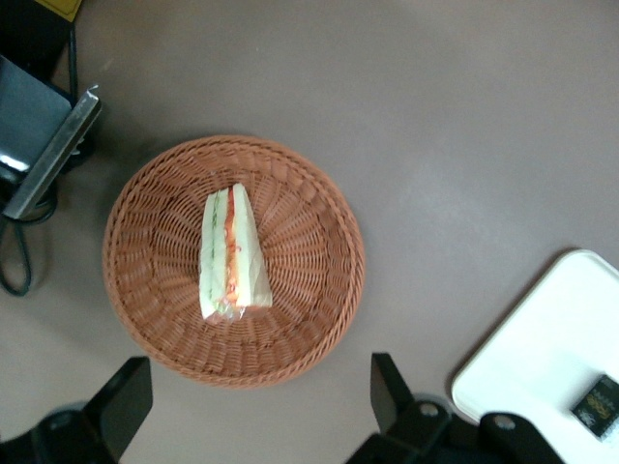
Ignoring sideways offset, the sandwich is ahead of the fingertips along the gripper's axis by 20.9 cm.
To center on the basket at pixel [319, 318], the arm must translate right.
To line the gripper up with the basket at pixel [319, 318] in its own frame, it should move 2.3 cm to the right and 9.6 cm down.
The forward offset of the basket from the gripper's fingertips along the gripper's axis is 28.5 cm.
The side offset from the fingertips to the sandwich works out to 6.5 cm to the left.
